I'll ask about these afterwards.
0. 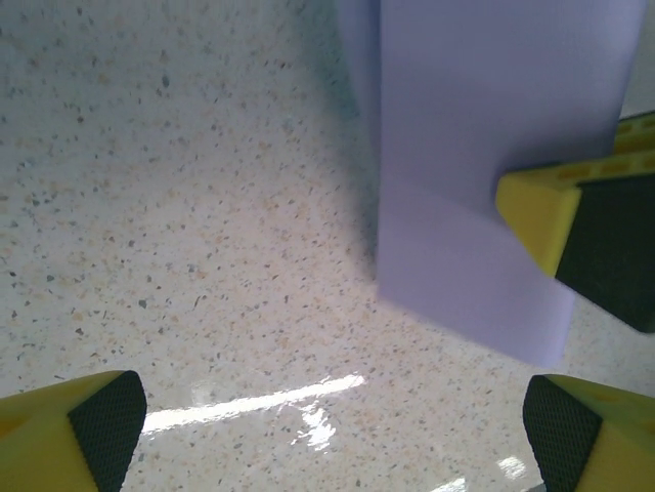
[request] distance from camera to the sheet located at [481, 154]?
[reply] 0.160 m.
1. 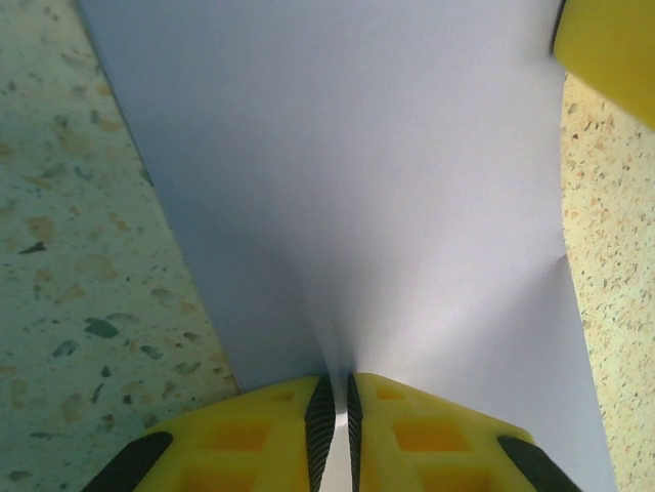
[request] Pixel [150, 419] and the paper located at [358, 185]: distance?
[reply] About 0.060 m apart.
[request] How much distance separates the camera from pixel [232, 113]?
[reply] Roughly 0.065 m from the viewpoint.
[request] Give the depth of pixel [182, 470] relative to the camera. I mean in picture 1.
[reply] 0.056 m.
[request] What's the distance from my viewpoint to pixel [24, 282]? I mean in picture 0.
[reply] The depth is 0.165 m.
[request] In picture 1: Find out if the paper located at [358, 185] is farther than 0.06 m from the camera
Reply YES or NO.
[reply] YES.
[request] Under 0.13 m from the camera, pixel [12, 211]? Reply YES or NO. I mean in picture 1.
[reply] YES.
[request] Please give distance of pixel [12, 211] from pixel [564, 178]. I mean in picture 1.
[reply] Around 0.127 m, point to point.
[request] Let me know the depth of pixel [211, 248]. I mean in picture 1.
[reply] About 0.070 m from the camera.
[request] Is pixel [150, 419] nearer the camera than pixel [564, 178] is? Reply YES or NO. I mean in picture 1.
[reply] YES.
